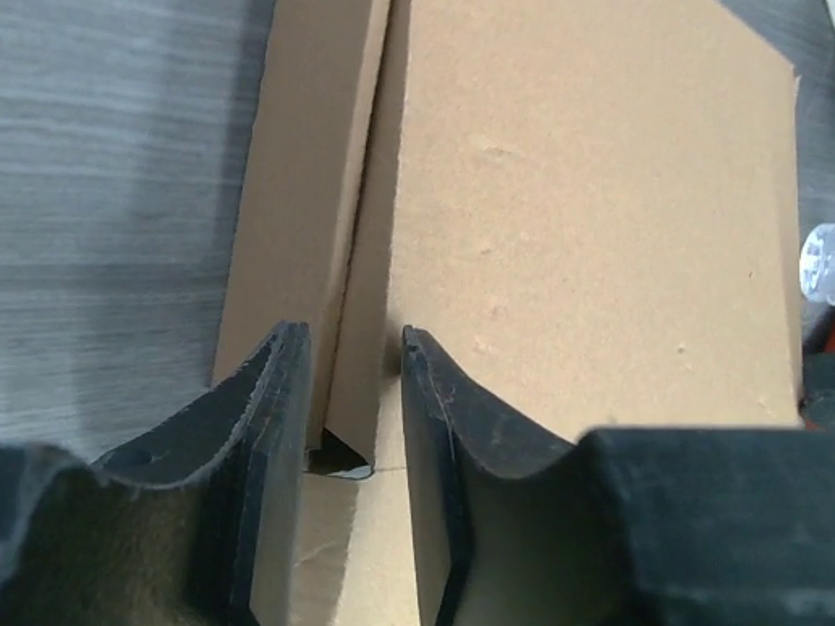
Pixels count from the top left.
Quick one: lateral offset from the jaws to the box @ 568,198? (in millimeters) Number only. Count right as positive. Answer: 69
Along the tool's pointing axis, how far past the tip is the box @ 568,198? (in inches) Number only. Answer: 2.5
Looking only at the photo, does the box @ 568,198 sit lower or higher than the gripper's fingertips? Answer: higher
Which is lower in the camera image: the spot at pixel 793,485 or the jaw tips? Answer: the spot at pixel 793,485
